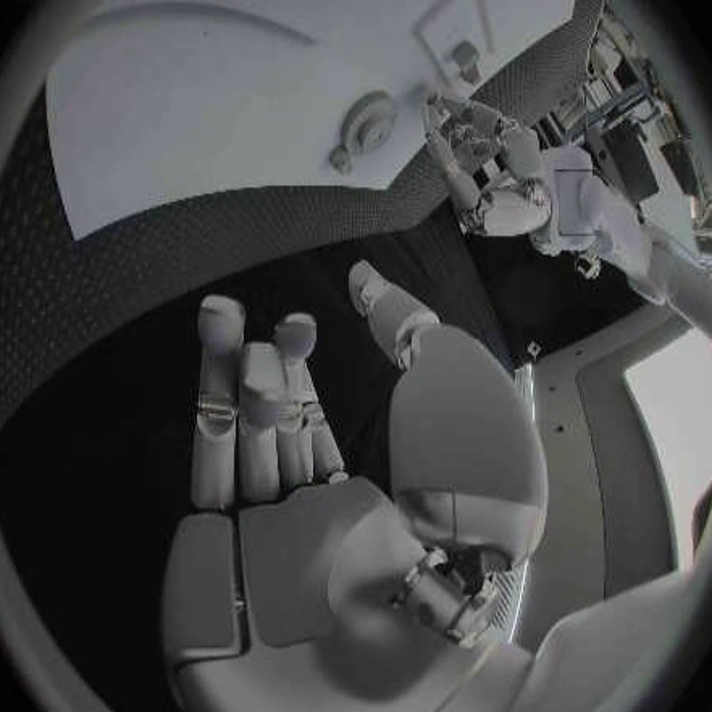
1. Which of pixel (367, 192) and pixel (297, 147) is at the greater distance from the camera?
Pixel (367, 192).
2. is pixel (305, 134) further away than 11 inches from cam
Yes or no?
No.
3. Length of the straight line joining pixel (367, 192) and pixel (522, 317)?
93.7 inches.
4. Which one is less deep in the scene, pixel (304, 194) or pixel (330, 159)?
Pixel (330, 159).
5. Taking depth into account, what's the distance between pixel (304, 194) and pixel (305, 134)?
3.1 inches.
